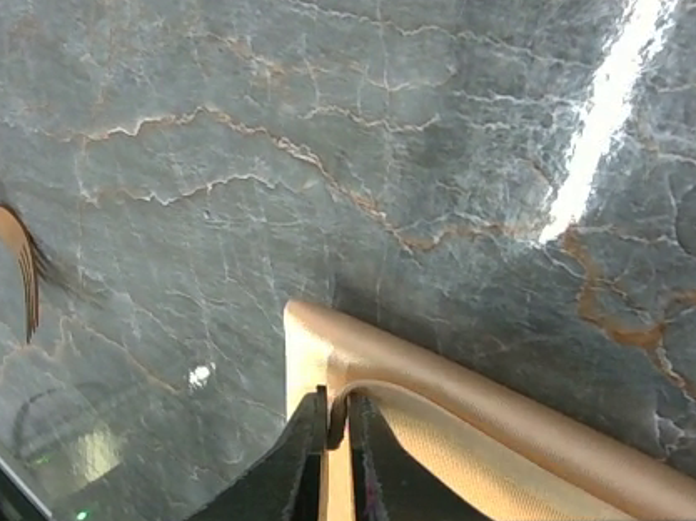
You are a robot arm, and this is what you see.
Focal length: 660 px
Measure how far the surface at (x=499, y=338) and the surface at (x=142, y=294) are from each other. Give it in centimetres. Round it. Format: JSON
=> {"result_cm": 14}
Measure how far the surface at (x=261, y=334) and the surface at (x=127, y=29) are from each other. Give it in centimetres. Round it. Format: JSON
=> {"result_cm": 9}
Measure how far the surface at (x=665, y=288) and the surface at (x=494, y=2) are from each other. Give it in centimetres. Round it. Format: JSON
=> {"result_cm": 6}
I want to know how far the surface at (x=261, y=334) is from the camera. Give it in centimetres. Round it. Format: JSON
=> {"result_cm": 19}
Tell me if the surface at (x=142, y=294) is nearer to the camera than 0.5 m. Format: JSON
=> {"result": true}
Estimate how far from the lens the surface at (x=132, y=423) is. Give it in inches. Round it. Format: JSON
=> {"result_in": 11}
